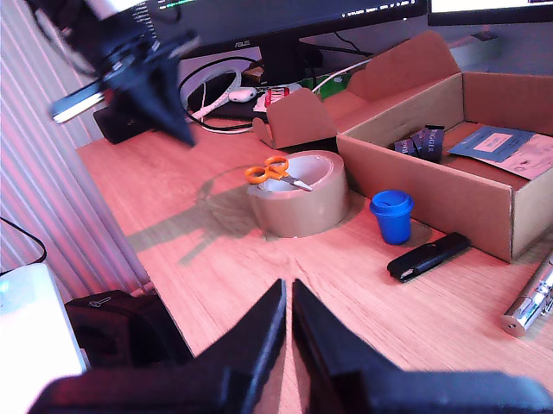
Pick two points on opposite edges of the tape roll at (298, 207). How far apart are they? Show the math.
Actual span: about 10.6 cm
Edge pixels: (249, 205), (347, 185)
Span in the image = sqrt((347 - 249)^2 + (205 - 185)^2) = 100 px
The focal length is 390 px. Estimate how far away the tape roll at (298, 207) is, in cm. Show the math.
Distance from the camera = focal length * actual span / span in the image = 390 * 10.6 / 100 = 41.3 cm
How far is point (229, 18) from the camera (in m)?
0.773
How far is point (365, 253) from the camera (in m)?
0.360
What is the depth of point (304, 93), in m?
0.463
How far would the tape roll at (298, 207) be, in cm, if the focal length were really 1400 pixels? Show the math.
Distance from the camera = focal length * actual span / span in the image = 1400 * 10.6 / 100 = 148.4 cm
